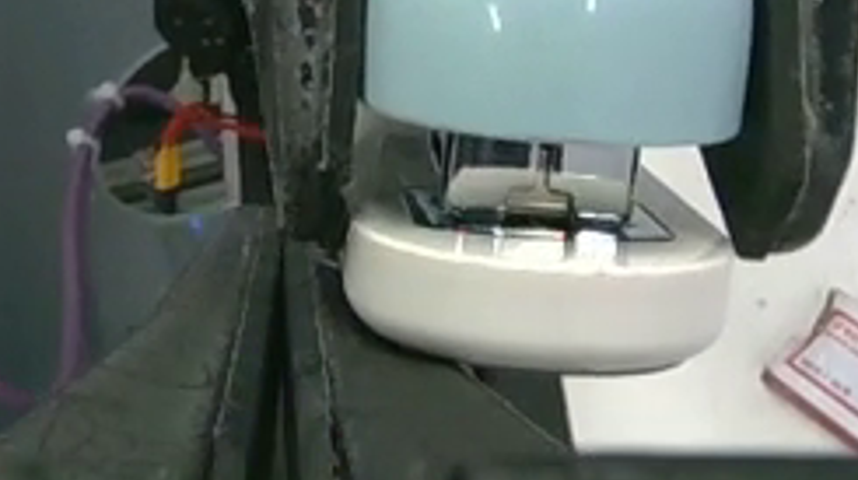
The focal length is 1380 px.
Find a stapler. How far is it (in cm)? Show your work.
Position in the image: (562, 5)
Edges: (366, 97), (740, 124)
Apparent span = √((740 − 366)² + (124 − 97)²) = 375 px
Physical span ≈ 2.7 cm
Distance = focal length × physical span / apparent span = 1380 × 2.7 / 375 = 9.9 cm
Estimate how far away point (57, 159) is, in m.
0.64
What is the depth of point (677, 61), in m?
0.10
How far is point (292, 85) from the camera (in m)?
0.10
